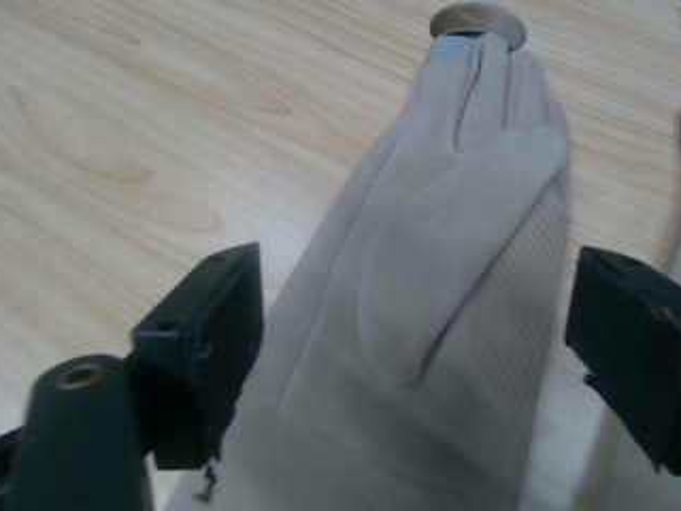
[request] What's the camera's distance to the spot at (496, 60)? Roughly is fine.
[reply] Approximately 0.21 metres.
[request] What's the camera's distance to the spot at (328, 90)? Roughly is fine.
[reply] Approximately 0.22 metres.
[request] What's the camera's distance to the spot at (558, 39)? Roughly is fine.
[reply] Approximately 0.23 metres.
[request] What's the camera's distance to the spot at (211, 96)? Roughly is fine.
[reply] Approximately 0.22 metres.
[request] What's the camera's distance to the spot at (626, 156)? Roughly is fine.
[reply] Approximately 0.19 metres.
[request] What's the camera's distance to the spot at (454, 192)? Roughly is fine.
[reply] Approximately 0.17 metres.
